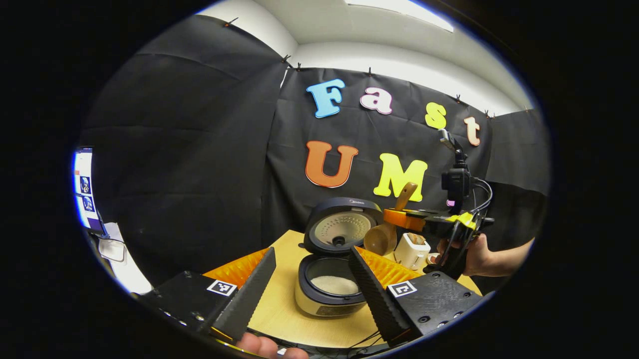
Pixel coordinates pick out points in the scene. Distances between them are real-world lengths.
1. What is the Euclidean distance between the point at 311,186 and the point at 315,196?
about 7 cm
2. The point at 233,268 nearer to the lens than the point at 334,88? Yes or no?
yes
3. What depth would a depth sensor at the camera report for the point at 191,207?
about 58 cm
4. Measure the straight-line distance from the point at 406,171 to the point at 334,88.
about 78 cm
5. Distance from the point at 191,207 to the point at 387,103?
about 132 cm
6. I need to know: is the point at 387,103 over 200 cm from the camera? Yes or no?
no
